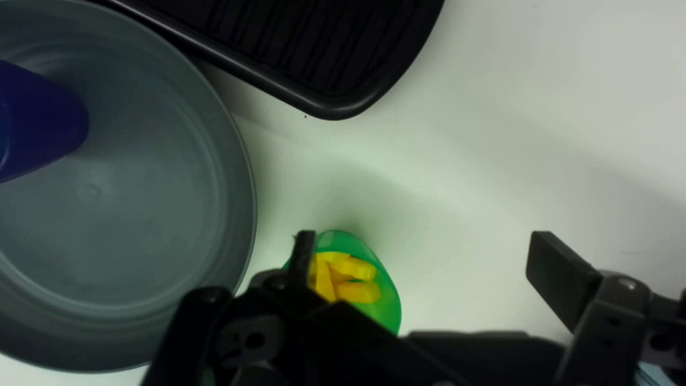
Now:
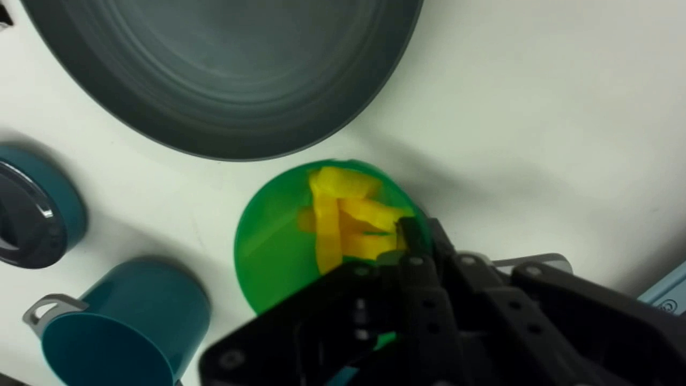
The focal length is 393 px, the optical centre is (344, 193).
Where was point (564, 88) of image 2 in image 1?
[395, 278]
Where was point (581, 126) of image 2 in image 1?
[417, 307]
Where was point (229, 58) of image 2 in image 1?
[99, 270]
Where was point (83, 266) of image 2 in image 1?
out of view
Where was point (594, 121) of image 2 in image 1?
[427, 303]
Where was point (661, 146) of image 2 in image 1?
[485, 319]
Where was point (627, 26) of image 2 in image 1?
[431, 231]
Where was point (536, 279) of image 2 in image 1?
on the gripper
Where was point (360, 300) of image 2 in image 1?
on the gripper
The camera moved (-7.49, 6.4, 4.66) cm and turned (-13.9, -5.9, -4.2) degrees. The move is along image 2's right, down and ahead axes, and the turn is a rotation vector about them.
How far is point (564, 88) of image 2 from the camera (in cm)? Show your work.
Same point in image 1: (395, 278)
Lens distortion: small
With the camera's turn undone = (395, 278) rotated by (13.9, 5.9, 4.2) degrees = (432, 187)
Parallax in x = 432 − 564 = -132 px
Pixels from centre = 432 − 344 = 88 px
Depth = (focal length × move right − pixels from centre × move ahead) ÷ parallax = (393 × (-7.49) − 88 × 4.66) ÷ (-132) = (-2943.57 − 410.08) ÷ (-132) = -3353.65 ÷ (-132) = 25.4 cm
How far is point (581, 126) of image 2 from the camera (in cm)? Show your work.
Same point in image 1: (417, 307)
Lens distortion: small
With the camera's turn undone = (417, 307) rotated by (13.9, 5.9, 4.2) degrees = (451, 216)
Parallax in x = 451 − 581 = -130 px
Pixels from centre = 451 − 344 = 107 px
Depth = (focal length × move right − pixels from centre × move ahead) ÷ parallax = (393 × (-7.49) − 107 × 4.66) ÷ (-130) = (-2943.57 − 498.62) ÷ (-130) = -3442.19 ÷ (-130) = 26.5 cm
